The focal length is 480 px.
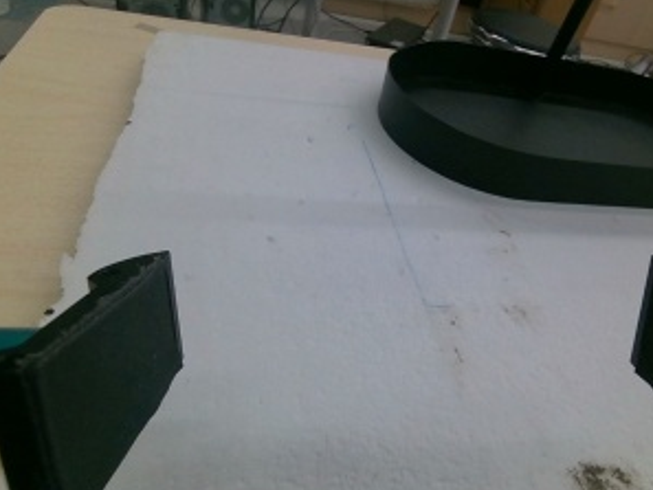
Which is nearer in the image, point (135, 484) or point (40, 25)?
point (135, 484)

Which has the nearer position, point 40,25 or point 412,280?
point 412,280

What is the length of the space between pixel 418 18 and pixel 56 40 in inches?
90.11

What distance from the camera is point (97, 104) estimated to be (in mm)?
313

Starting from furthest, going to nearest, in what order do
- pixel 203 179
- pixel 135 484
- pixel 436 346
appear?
pixel 203 179
pixel 436 346
pixel 135 484

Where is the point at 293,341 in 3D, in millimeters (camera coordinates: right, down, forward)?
(-12, 36, 180)

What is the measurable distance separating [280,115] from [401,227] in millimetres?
117

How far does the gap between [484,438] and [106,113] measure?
0.28 meters

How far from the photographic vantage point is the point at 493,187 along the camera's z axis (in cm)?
27.2

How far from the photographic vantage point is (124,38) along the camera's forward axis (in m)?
0.39

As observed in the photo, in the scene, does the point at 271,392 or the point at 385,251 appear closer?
the point at 271,392

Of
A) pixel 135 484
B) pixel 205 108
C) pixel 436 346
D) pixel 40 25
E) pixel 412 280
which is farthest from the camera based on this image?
pixel 40 25

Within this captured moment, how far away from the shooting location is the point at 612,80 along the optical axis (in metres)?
0.39

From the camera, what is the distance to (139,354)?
0.248 feet

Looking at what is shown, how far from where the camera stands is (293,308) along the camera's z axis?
0.19 metres

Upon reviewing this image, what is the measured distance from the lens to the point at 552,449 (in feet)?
0.53

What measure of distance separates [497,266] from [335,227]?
8.2cm

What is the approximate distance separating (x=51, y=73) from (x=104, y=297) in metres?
0.33

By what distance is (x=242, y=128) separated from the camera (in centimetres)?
28.3

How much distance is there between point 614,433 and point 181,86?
0.30 meters

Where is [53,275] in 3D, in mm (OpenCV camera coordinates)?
(-116, 13, 211)

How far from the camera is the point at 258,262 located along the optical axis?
20.7 cm

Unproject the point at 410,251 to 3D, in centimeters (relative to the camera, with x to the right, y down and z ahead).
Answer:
(4.0, 0.3, 22.7)
